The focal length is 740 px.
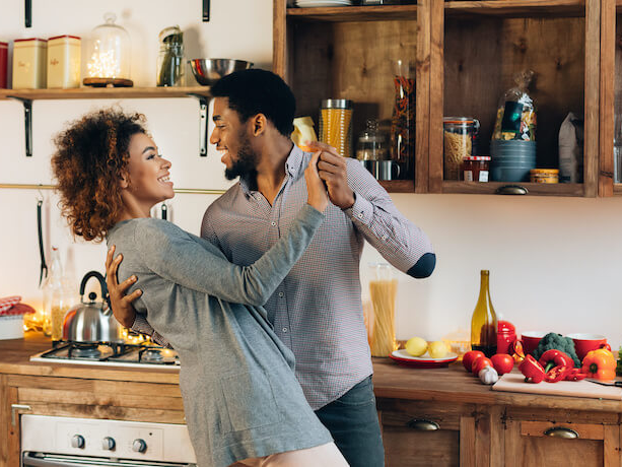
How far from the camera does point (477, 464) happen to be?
2123mm

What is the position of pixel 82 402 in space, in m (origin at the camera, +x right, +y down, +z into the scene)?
(-0.73, 0.54, 2.38)

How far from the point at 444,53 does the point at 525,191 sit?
0.65m

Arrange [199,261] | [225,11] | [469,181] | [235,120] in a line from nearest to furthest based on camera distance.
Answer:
[199,261] < [235,120] < [469,181] < [225,11]

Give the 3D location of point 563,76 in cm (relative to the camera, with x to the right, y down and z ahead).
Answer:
(87, -54, 253)

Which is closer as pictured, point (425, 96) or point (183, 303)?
point (183, 303)

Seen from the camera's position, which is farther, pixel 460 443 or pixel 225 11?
pixel 225 11

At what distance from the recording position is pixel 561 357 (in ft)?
7.16

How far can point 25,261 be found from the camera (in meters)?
3.11

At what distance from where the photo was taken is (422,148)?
2.37 metres

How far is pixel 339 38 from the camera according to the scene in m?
2.71

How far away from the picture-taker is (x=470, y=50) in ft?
8.57

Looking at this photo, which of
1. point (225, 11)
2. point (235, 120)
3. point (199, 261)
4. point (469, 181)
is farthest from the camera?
point (225, 11)

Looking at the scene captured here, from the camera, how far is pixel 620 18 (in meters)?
2.48

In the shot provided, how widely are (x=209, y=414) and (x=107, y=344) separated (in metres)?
1.19

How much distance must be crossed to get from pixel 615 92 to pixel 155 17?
69.4 inches

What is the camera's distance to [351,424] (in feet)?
6.04

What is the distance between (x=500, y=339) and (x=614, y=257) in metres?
0.53

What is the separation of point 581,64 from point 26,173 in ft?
7.27

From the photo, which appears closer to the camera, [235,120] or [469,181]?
[235,120]

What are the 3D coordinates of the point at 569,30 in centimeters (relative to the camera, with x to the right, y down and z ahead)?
(89, -70, 253)

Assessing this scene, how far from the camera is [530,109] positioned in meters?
2.44

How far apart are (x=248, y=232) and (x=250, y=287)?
0.45 m
